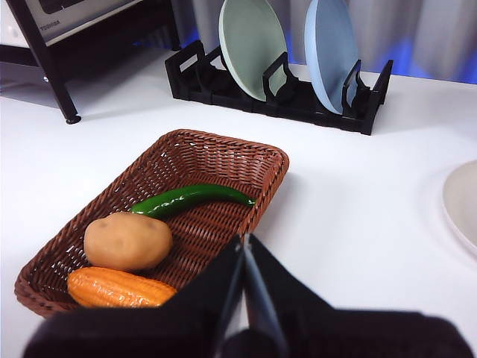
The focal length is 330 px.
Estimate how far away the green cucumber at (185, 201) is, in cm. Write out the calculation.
Physical size ≈ 14.3 cm
Endpoints: (129, 210), (242, 192)
Size in the image = √((242 − 129)² + (210 − 192)²) = 114 px
Depth = focal length × physical size / size in the image = 330 × 14.3 / 114 = 41.4 cm
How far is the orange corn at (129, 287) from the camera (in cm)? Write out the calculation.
Physical size ≈ 10.5 cm
Endpoints: (67, 287), (172, 287)
Size in the image = 172 − 67 = 105 px
Depth = focal length × physical size / size in the image = 330 × 10.5 / 105 = 33.0 cm
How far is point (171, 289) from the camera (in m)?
0.31
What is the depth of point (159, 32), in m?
0.93
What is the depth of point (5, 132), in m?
0.66
